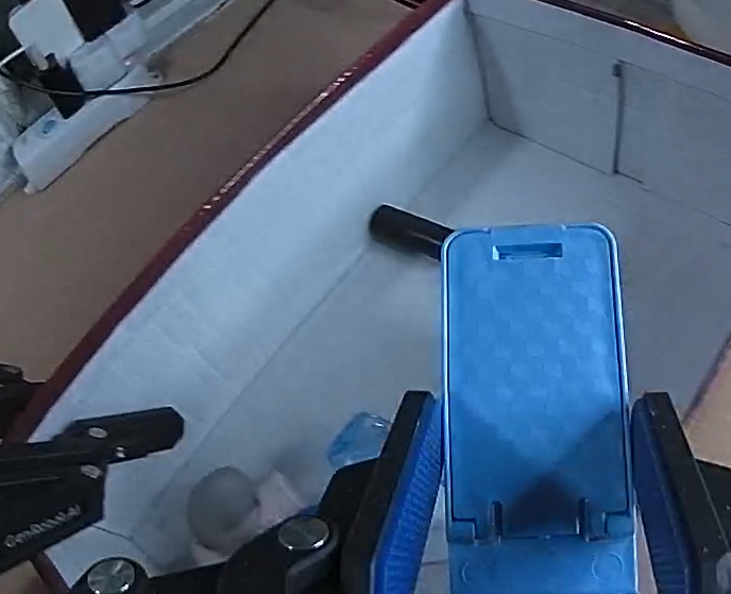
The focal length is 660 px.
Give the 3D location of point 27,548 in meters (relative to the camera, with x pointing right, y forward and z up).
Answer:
(-0.111, 0.176, -0.078)

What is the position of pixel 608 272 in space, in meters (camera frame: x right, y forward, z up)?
(0.048, 0.123, 0.005)

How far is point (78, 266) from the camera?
1.329ft

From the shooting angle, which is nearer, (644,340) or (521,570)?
(521,570)

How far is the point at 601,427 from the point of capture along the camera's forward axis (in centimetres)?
11.5

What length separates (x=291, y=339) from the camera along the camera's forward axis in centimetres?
32.8

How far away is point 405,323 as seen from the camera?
315mm

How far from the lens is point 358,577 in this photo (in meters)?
0.077

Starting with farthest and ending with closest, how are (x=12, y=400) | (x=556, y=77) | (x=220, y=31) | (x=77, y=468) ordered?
(x=220, y=31), (x=556, y=77), (x=12, y=400), (x=77, y=468)

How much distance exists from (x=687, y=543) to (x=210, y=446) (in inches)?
10.51

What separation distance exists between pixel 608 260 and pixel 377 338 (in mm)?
197

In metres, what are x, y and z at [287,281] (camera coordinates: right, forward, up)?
(-0.037, 0.308, 0.007)

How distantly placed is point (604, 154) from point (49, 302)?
13.86 inches

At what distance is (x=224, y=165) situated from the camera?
1.356 ft

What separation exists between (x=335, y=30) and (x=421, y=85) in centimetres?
18.8

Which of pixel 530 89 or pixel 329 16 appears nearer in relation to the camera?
pixel 530 89

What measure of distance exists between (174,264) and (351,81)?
0.349ft

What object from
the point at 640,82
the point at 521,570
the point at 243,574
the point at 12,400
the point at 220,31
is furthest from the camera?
the point at 220,31

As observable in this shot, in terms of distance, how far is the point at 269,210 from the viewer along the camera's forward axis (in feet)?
0.904

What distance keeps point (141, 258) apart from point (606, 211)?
273mm

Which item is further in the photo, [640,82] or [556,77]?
[556,77]

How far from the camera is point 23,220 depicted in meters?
0.451

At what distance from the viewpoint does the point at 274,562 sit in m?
0.079
